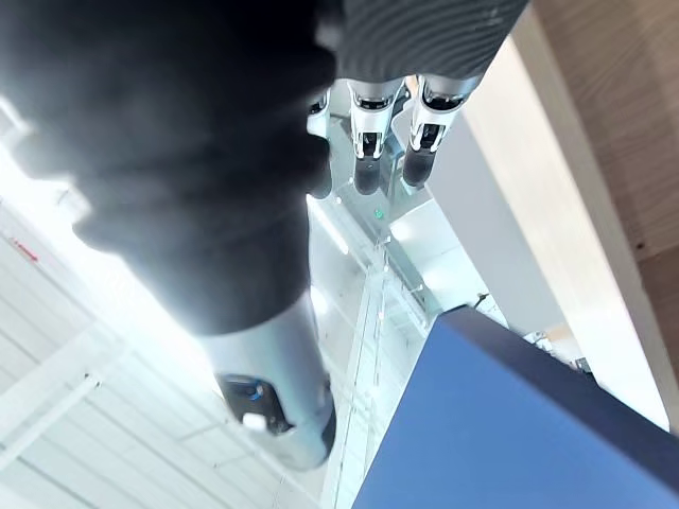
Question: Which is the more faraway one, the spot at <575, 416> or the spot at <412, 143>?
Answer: the spot at <412, 143>

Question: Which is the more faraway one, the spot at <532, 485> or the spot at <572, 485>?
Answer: the spot at <532, 485>

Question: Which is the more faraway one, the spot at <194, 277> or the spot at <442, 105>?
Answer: the spot at <442, 105>

